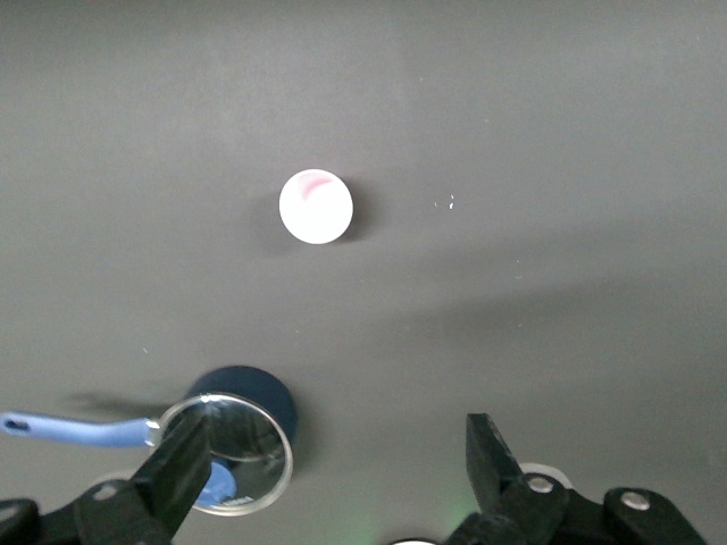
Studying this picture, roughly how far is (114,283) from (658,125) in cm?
69.8

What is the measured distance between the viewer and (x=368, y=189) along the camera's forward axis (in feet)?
1.755

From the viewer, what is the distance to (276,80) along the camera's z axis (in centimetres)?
50.2

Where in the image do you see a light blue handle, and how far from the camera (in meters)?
[68, 427], 0.527 meters

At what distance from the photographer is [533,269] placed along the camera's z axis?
56.0 centimetres

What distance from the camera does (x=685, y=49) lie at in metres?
0.489

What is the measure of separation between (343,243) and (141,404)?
36.9 cm

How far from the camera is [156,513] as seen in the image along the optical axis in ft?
0.379

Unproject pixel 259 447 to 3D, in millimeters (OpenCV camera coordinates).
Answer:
(-133, 211, 543)

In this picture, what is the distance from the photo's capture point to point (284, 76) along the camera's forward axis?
19.74 inches

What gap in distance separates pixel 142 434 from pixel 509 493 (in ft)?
1.810

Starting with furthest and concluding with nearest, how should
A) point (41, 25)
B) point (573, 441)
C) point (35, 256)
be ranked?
point (573, 441) → point (35, 256) → point (41, 25)

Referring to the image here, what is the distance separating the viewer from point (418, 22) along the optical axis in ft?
1.591

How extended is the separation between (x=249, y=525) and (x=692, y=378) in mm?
676

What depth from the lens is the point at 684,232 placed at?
54.4 cm

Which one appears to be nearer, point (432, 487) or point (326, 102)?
point (326, 102)

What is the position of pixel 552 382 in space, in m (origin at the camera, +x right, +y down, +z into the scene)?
(0.255, 0.144, 0.601)

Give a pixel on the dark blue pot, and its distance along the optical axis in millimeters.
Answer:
[244, 392], 545 millimeters

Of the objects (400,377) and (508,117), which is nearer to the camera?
(508,117)
